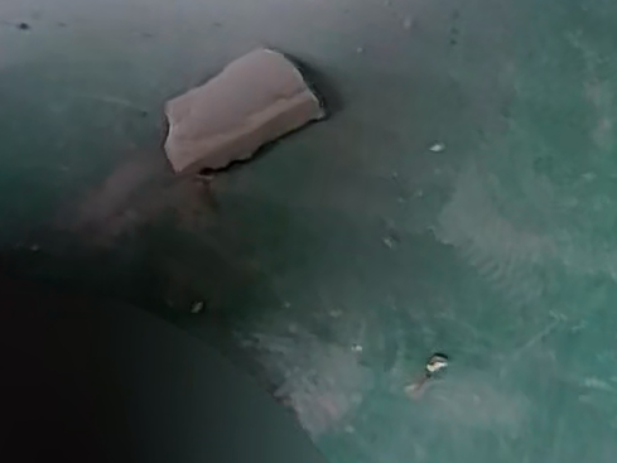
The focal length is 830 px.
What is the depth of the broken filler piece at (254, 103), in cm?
56.0
